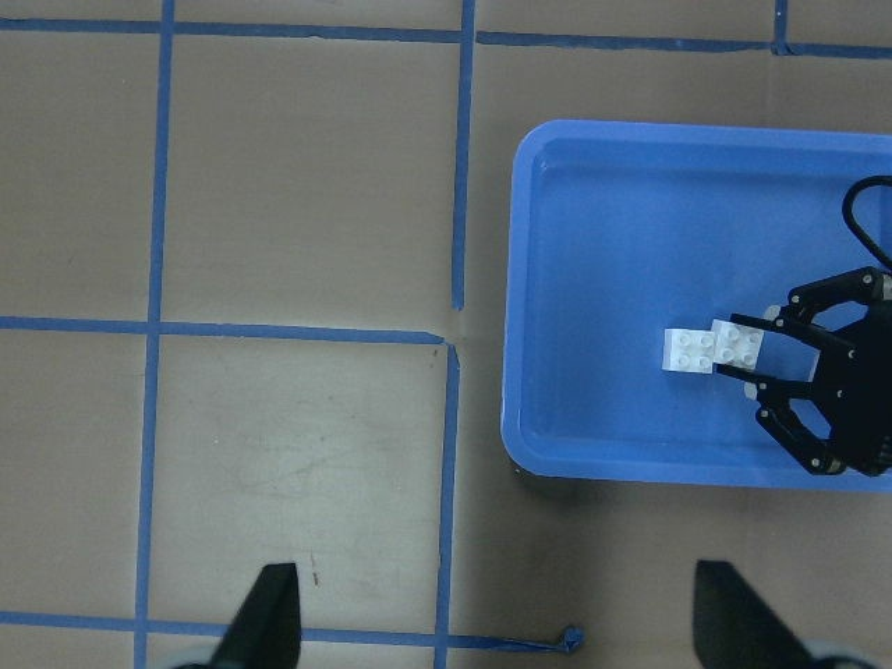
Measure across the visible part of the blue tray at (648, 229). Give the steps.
Real size ≈ 26.6 cm
Edge pixels: (695, 483), (711, 127)
Size in the image = √((711 − 695)² + (483 − 127)²) = 356 px
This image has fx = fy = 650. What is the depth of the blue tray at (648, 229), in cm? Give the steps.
Depth = focal length × real size ÷ size in the image = 650 × 26.6 ÷ 356 = 48.6 cm
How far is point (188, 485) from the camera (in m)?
0.52
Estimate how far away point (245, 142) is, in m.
0.52
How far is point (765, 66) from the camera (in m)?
0.51
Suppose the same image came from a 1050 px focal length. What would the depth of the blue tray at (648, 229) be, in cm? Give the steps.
Depth = focal length × real size ÷ size in the image = 1050 × 26.6 ÷ 356 = 78.5 cm
